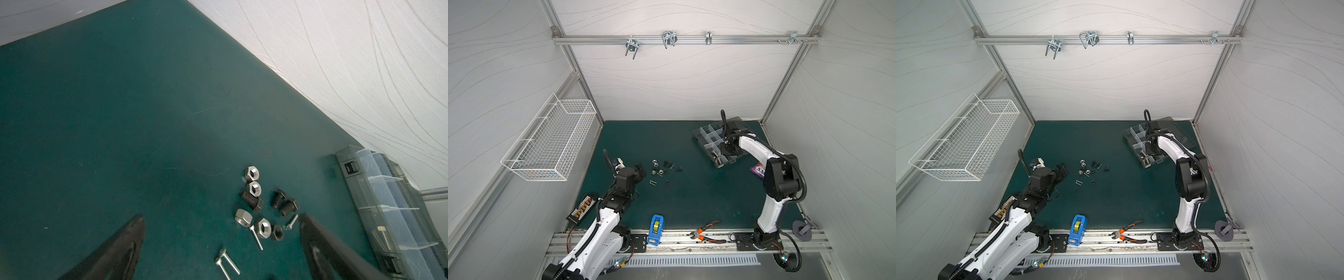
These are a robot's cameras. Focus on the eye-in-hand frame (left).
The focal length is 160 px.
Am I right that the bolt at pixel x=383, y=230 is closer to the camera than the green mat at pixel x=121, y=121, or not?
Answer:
Nope.
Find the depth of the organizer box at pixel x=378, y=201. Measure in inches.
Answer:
13.9 inches.
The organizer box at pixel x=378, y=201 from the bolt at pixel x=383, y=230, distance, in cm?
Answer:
5.5 centimetres.
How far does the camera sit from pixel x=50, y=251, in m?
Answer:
0.148 metres.
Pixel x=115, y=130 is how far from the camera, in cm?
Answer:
21.8 centimetres.
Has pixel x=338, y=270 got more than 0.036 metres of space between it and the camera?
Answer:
Yep.
